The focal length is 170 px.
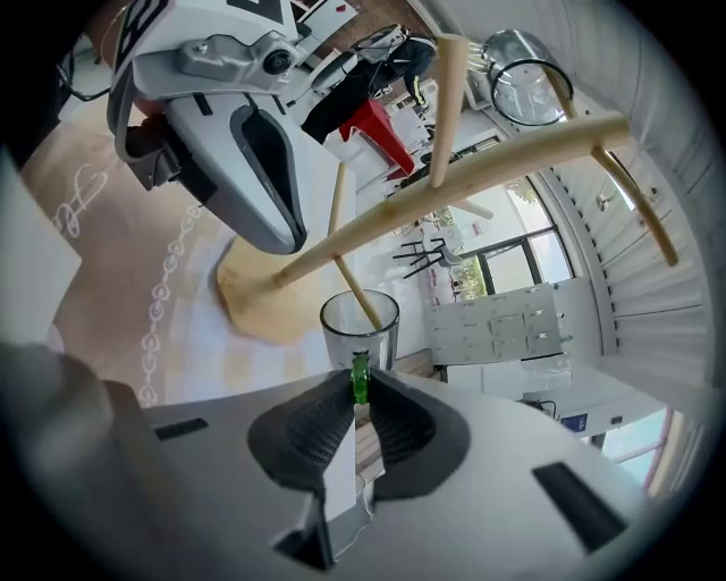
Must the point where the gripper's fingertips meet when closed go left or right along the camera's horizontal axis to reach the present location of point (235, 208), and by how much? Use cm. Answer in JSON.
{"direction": "left", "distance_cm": 5.5}

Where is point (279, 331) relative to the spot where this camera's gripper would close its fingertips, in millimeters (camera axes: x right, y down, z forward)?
(-94, 3, 91)

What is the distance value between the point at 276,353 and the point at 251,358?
0.105ft

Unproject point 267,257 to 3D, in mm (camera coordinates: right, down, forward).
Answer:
(-122, -39, 205)

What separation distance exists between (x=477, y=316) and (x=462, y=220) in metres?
2.097

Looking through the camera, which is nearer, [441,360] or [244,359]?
[244,359]

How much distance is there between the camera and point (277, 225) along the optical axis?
0.277ft

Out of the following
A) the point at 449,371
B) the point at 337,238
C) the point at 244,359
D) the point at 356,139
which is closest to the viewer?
the point at 337,238

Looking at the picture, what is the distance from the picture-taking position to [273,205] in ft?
0.267

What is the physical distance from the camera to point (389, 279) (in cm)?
209.5

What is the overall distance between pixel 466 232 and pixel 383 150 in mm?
2076

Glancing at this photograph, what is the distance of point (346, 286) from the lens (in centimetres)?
31.7

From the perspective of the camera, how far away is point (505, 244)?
8.123 ft

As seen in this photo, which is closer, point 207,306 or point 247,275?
point 207,306

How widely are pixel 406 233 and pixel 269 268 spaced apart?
299.7cm

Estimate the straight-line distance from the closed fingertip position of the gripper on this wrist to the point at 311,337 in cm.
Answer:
15.1

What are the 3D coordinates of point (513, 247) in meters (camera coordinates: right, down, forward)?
(2.709, -0.698, 2.420)

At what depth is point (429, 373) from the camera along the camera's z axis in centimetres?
211.8

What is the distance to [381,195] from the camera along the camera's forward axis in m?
2.571

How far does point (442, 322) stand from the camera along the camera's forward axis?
2.408 meters

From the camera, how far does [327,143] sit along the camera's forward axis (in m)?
1.781

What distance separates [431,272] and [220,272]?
306.4 cm

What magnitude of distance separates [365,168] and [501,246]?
2682mm

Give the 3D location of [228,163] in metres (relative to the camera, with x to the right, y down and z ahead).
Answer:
(-0.061, -0.057, 0.057)

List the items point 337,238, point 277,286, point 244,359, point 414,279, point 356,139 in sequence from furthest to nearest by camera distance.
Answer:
point 414,279 > point 356,139 > point 277,286 > point 244,359 > point 337,238

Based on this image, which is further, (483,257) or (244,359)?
(483,257)

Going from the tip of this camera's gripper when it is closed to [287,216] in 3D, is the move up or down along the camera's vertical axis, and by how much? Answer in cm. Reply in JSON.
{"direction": "up", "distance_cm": 9.4}
